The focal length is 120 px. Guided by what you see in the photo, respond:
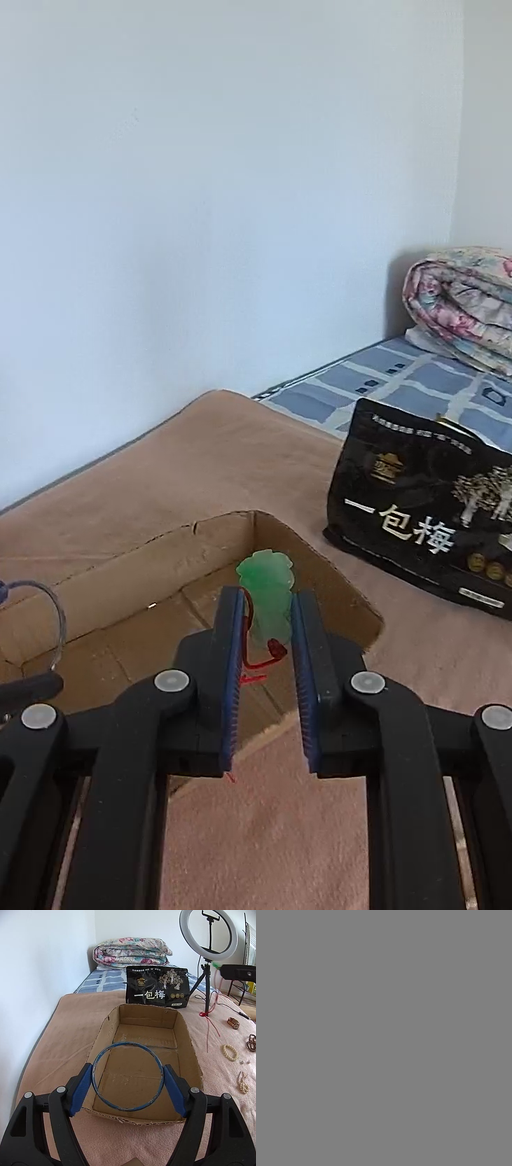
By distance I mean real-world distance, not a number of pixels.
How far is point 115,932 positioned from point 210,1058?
1585 mm

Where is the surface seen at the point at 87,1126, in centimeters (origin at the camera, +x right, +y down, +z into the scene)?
(-6.7, 14.8, 15.5)

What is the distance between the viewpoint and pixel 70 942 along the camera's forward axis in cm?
47.2

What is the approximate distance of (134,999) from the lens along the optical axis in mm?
377

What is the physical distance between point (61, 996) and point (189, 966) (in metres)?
1.753

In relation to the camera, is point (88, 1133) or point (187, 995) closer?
point (88, 1133)

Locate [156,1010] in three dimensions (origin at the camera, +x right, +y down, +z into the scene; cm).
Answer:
(7.3, -7.1, 30.3)

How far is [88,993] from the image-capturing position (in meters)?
0.511

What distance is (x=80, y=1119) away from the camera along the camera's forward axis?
161 mm

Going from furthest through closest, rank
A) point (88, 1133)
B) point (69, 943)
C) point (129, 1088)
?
point (69, 943) > point (129, 1088) > point (88, 1133)

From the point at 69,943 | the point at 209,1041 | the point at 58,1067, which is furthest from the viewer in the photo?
the point at 69,943

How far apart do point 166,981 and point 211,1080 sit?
1.095 ft

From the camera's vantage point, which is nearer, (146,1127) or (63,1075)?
(146,1127)

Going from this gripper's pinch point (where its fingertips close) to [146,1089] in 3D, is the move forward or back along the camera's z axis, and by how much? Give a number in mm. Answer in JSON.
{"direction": "forward", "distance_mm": 72}

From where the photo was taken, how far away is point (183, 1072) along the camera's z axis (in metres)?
0.211

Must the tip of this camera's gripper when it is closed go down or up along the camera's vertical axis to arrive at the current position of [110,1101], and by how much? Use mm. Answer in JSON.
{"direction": "down", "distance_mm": 78}

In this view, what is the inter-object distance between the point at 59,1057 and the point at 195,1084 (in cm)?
28.7

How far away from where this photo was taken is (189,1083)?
17.6 centimetres

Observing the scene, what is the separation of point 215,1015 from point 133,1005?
35.8cm

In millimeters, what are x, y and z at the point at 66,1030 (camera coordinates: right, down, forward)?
(-184, -21, 329)

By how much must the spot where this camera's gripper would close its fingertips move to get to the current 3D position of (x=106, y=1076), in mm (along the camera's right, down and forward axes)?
(-40, 44, 92)

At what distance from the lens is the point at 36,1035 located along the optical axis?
305 millimetres

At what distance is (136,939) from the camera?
2.661 ft

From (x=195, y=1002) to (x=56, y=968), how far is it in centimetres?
64.1

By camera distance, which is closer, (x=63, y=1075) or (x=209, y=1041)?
(x=63, y=1075)

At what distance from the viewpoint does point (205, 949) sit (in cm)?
28.0

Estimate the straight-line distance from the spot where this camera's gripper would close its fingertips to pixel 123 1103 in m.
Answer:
0.096
